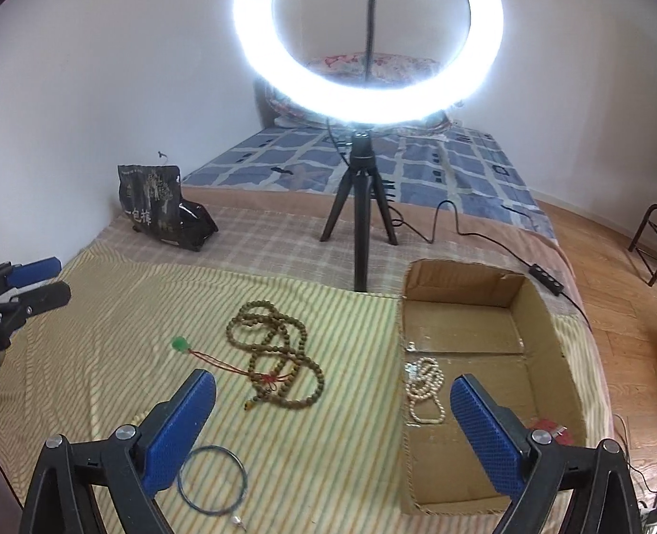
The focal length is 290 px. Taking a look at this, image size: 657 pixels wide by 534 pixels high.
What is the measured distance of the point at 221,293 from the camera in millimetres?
379

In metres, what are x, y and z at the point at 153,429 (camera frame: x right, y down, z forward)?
(-0.051, 0.046, 0.063)

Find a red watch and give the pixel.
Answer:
[549, 428]

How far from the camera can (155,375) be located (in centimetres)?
28.1

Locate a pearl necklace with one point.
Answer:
(425, 388)

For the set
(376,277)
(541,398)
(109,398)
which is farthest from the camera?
(376,277)

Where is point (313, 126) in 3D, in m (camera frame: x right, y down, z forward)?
(-0.060, -0.565, 1.080)

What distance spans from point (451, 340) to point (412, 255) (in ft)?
0.546

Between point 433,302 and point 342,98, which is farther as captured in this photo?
point 433,302

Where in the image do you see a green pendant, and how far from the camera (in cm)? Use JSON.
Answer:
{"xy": [180, 343], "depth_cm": 31.7}

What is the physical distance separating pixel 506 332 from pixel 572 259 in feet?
3.579

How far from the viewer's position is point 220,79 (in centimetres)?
79.4

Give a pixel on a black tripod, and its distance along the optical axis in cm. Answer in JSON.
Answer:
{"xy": [361, 205], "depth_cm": 34.8}

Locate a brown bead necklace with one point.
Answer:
(276, 357)

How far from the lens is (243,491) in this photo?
193 mm

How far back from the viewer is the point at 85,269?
425 mm

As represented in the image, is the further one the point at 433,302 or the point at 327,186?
the point at 327,186

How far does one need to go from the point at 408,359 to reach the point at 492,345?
10.7 centimetres

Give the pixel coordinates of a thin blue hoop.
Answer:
(212, 478)

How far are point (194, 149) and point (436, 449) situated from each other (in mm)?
946

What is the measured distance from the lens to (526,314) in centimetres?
29.6

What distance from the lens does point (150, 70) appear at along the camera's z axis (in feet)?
1.709

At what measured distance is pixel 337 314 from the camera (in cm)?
34.8
